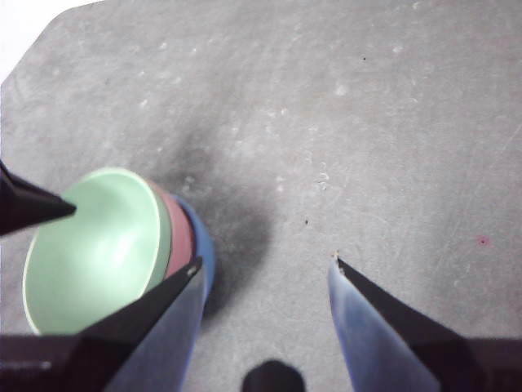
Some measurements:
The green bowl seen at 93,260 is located 27.5 cm from the end effector's fingertips.
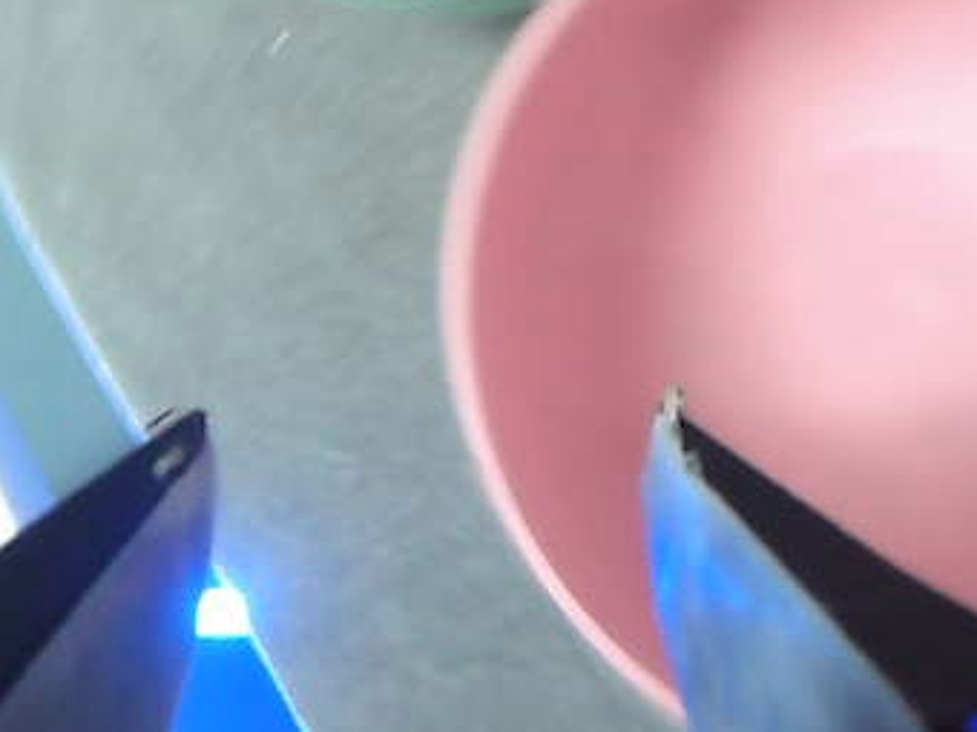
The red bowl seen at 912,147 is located 18.6 cm from the end effector's fingertips.
